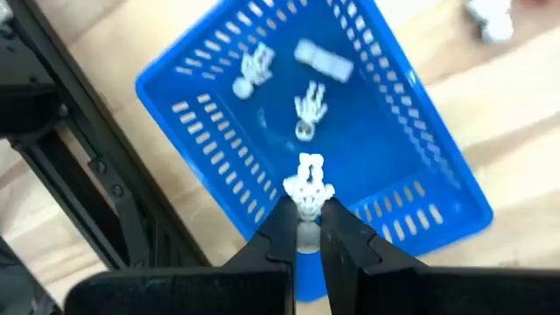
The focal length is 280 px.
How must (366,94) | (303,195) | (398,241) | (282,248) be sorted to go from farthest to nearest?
1. (366,94)
2. (398,241)
3. (303,195)
4. (282,248)

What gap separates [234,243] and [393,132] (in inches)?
5.81

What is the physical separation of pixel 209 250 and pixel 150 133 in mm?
106

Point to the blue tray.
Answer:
(418, 139)

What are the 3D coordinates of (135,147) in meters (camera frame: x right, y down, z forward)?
(-0.114, -0.010, 0.217)

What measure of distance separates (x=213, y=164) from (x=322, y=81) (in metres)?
0.082

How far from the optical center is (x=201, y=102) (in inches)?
6.93

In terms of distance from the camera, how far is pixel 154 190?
0.214 m

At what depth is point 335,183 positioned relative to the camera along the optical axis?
7.63 inches

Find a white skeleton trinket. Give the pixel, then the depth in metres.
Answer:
[307, 183], 0.105 metres

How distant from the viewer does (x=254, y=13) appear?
0.136m

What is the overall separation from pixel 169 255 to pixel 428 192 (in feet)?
0.587

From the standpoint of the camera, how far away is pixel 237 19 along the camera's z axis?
0.438ft

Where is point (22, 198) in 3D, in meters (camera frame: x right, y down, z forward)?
(-0.239, 0.035, 0.258)

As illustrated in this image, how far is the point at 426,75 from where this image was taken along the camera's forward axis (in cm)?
16.6

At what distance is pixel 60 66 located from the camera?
0.614 feet

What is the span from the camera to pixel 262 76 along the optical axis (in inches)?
6.78

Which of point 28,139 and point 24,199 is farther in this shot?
point 24,199

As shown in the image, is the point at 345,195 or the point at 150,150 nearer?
the point at 345,195
